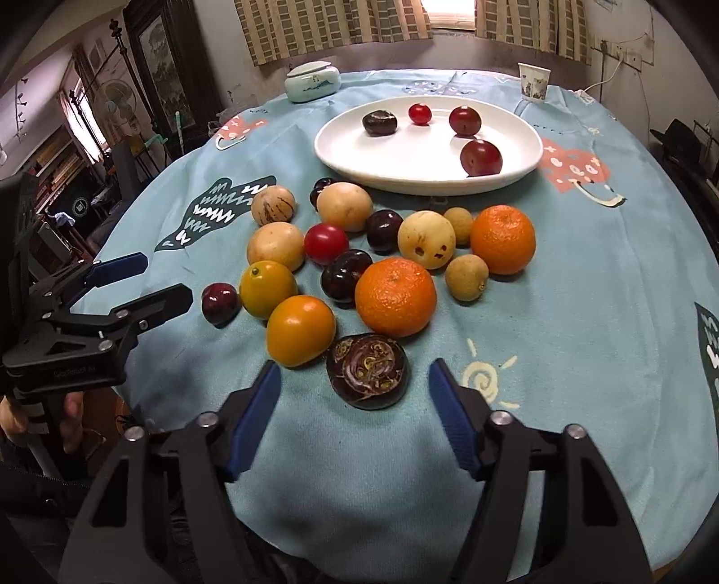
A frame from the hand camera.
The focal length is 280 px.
<question>In pixel coordinates with the origin at the top-left and y increasing downward, which has the larger y value: the dark brown patterned fruit @ <368, 369> or the paper cup?</question>
<answer>The dark brown patterned fruit</answer>
<question>Was the camera aimed too far right to have the paper cup centred?</question>
<answer>No</answer>
<question>If x were measured leftward from the right edge, which of the paper cup and the image centre would have the higher x, the centre or the object?</question>
<answer>The centre</answer>
<question>If the two were slid sideways, each keeping its distance from the camera, until they overlapped in the picture, which of the paper cup or the dark brown patterned fruit @ <368, 369> would be on top?</question>
<answer>The dark brown patterned fruit</answer>
<question>Which fits the blank to make this true, closer to or farther from: 'the dark brown patterned fruit @ <368, 369> is ___ the camera than the paper cup'?</question>
<answer>Closer to</answer>
